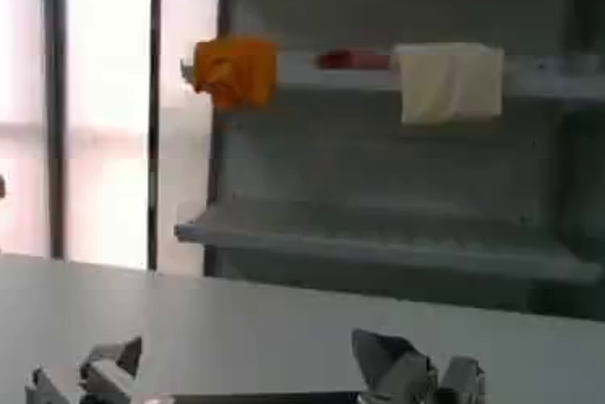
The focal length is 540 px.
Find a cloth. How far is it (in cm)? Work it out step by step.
Location: (450, 72)
Opposite edges: (401, 83), (502, 83)
Apparent size = 502 − 401 = 101 px
Actual size ≈ 19.2 cm
Distance from the camera = focal length × actual size / apparent size = 540 × 19.2 / 101 = 102.7 cm
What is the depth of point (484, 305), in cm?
146.4
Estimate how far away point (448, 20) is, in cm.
140.0
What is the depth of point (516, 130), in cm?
137.9
